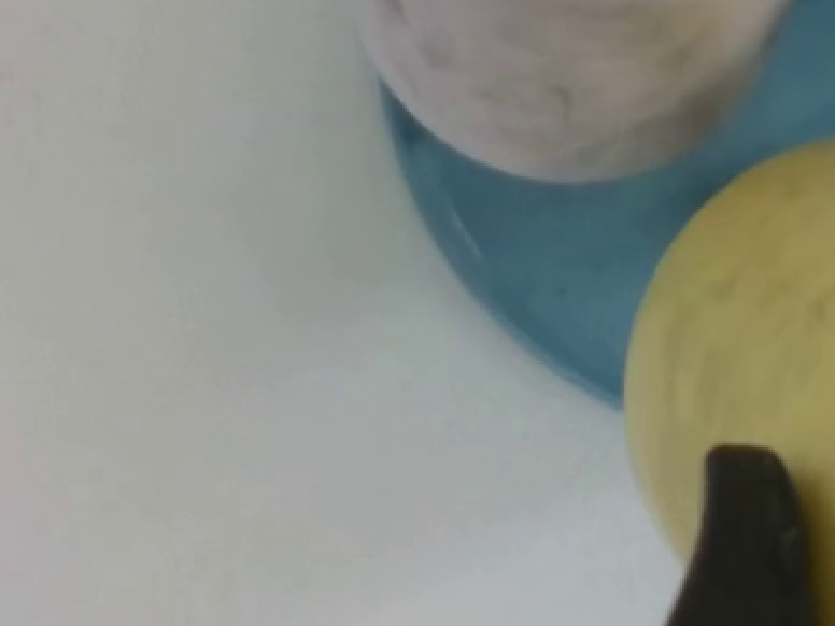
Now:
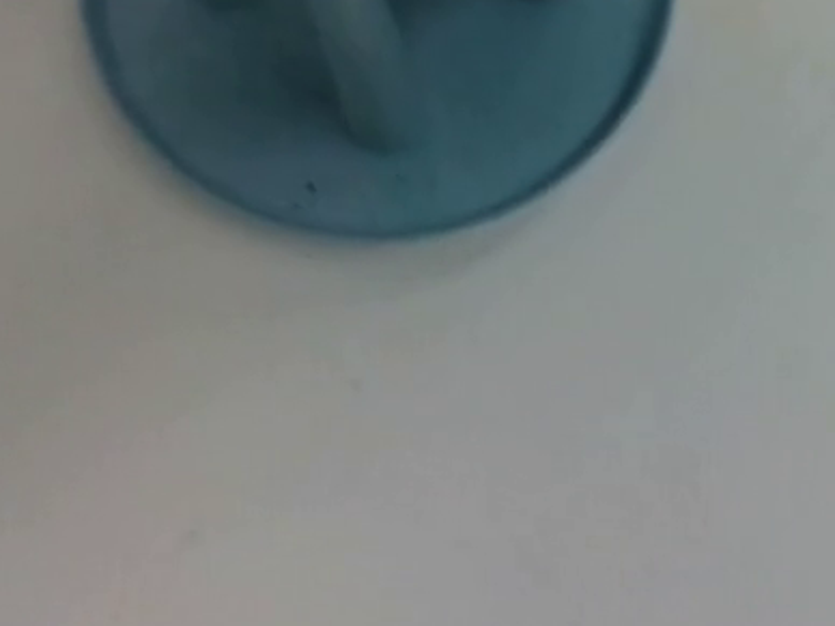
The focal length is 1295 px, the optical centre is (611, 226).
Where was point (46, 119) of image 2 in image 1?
[358, 205]
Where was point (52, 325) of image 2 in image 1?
[362, 479]
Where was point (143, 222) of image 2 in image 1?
[474, 362]
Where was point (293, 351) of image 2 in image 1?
[646, 553]
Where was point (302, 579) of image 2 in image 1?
out of view
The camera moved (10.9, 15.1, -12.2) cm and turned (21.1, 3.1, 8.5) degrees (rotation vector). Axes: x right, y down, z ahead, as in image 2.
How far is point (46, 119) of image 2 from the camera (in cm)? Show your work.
In image 1: (358, 205)
Lens distortion: small
Without the rotation = (358, 205) rotated by (-21.1, -3.1, -8.5) degrees = (300, 751)
Shift in y = 751 − 119 = 632 px
Pixels from centre = 751 − 226 = 525 px
Depth = (focal length × move down − pixels from centre × move ahead) ÷ shift = (1295 × 15.1 − 525 × (-12.2)) ÷ 632 = (19554.5 − (-6405)) ÷ 632 = 25959.5 ÷ 632 = 41.1 cm
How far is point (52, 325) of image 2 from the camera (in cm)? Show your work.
In image 1: (362, 479)
Lens distortion: small
Without the rotation = (362, 479) rotated by (-21.1, -3.1, -8.5) degrees = (327, 1095)
Shift in y = 1095 − 325 = 770 px
Pixels from centre = 1095 − 226 = 869 px
Depth = (focal length × move down − pixels from centre × move ahead) ÷ shift = (1295 × 15.1 − 869 × (-12.2)) ÷ 770 = (19554.5 − (-10601.8)) ÷ 770 = 30156.3 ÷ 770 = 39.2 cm
